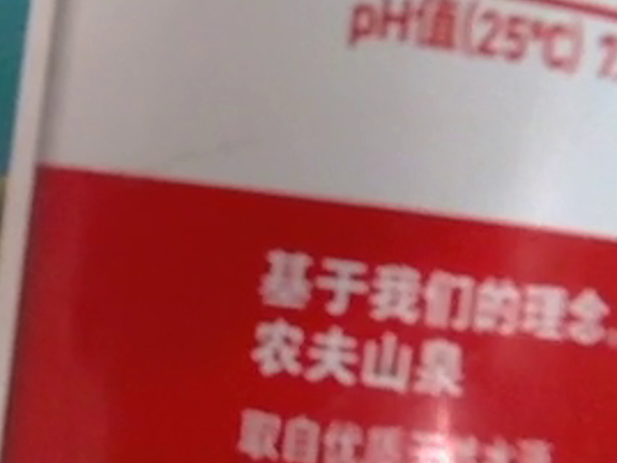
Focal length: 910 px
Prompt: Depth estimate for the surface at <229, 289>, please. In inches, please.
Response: Around 1.8 in.

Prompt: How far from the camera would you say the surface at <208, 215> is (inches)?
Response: Around 1.8 in.

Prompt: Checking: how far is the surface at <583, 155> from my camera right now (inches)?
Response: Around 2.1 in.

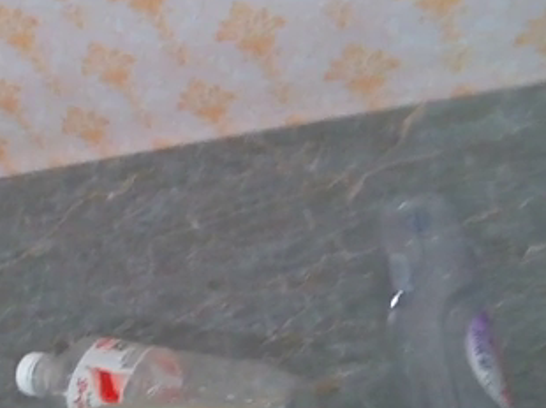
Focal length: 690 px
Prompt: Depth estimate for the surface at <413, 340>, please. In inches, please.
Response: Around 15.3 in.

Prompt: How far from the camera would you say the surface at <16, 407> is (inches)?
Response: Around 20.8 in.

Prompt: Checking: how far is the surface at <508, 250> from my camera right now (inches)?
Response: Around 18.2 in.

